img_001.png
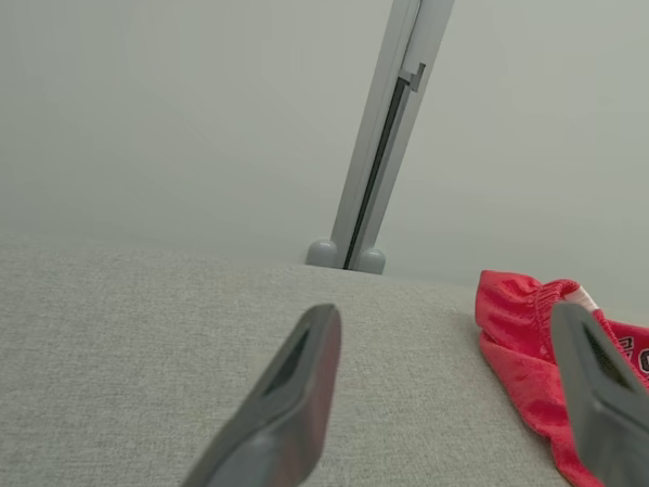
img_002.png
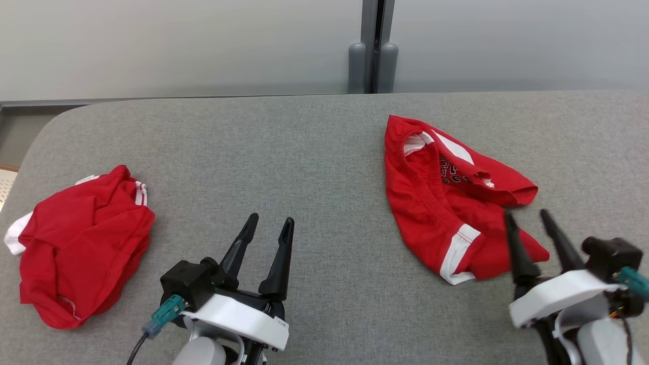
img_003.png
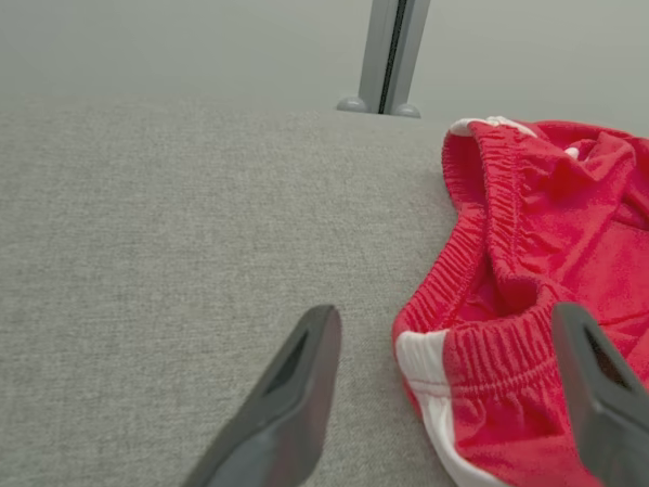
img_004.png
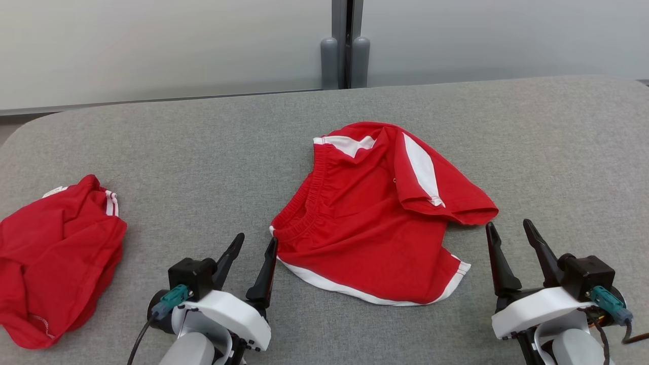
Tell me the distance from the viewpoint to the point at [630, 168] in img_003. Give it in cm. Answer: approx. 26.2 cm
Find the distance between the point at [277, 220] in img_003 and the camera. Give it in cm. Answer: approx. 24.2 cm
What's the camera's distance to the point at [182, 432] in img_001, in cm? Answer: approx. 24.7 cm
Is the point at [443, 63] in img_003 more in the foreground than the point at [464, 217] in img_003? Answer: nope
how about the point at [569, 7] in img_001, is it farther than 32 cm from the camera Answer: yep
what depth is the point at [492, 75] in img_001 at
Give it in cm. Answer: approx. 67.6 cm
